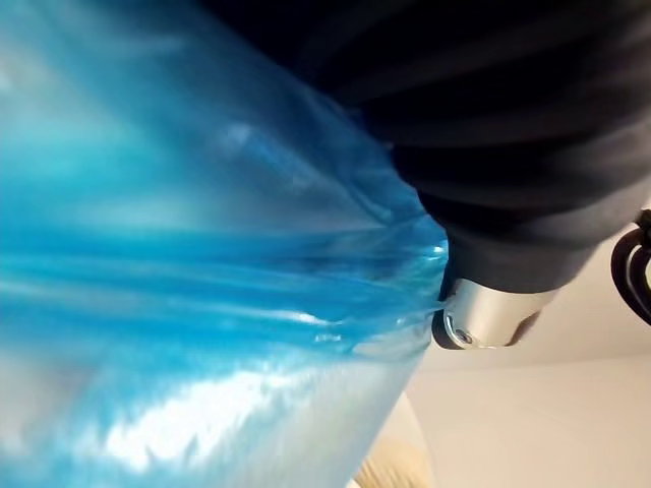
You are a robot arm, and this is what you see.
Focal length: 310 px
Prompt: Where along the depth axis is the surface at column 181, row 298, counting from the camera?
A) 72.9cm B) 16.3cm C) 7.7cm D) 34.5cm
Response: B

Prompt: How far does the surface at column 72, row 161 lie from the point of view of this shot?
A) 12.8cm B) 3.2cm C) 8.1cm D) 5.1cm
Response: A

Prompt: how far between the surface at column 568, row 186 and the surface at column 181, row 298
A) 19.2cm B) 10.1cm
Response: A

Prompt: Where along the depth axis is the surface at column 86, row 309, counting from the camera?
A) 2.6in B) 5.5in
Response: B

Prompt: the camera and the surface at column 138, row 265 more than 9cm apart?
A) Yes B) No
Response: A

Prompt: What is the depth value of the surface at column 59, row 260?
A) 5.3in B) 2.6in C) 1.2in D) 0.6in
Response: A

